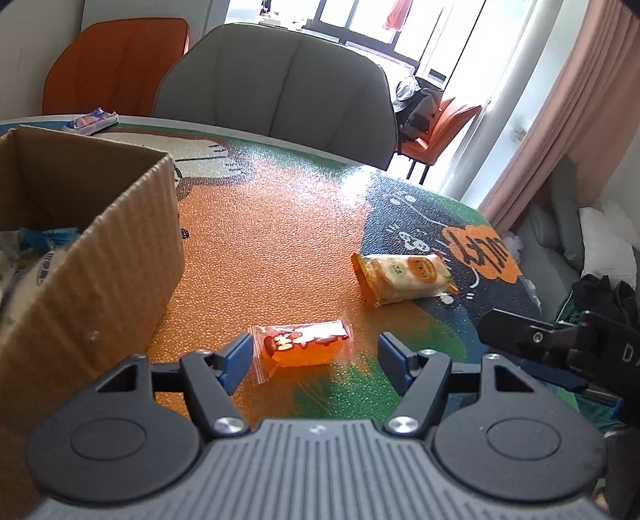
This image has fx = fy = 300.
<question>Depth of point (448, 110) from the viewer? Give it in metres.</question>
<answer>1.572 m.</answer>
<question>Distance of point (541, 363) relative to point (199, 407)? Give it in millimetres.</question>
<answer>132 mm.</answer>
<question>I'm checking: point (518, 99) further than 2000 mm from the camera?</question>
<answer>Nope.</answer>
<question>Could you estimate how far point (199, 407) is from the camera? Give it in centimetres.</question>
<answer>6.6 cm.</answer>
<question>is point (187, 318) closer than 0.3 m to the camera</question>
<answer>Yep.</answer>
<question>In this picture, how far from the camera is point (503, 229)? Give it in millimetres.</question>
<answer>1642 mm.</answer>
